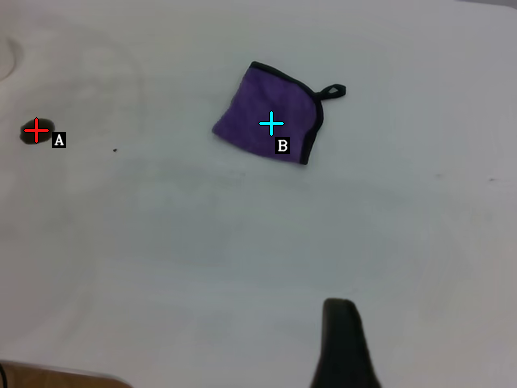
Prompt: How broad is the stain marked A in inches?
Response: 1.6

